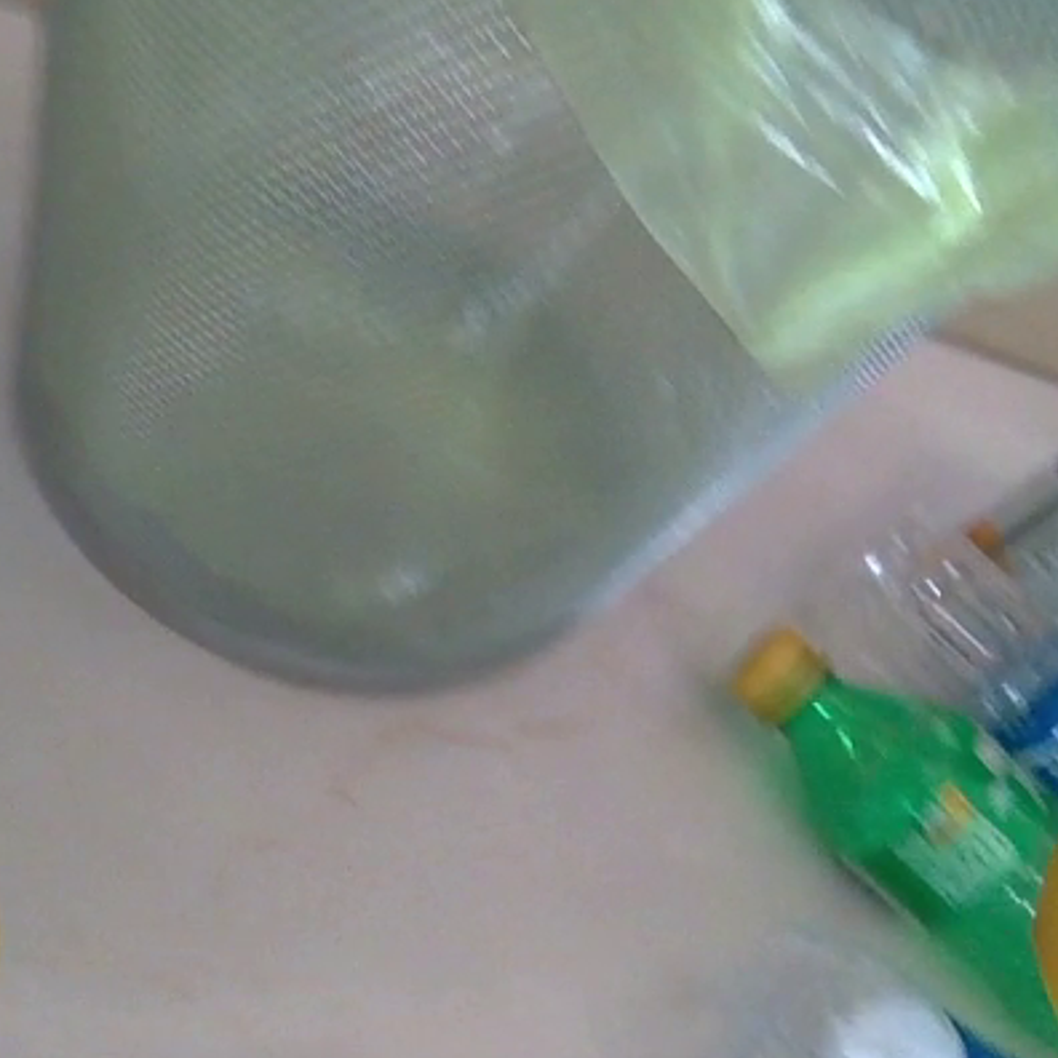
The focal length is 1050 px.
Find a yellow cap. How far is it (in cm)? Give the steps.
Pixel: (778, 674)
Opposite edges: (746, 706), (809, 644)
Span in pixels = √((809 - 746)² + (706 - 644)²) = 88 px
Real span ≈ 2.9 cm
Depth = focal length · real span / span in pixels = 1050 · 2.9 / 88 = 34.6 cm
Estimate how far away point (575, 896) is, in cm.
29.7
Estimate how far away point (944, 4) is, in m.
0.126
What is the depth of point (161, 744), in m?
0.271
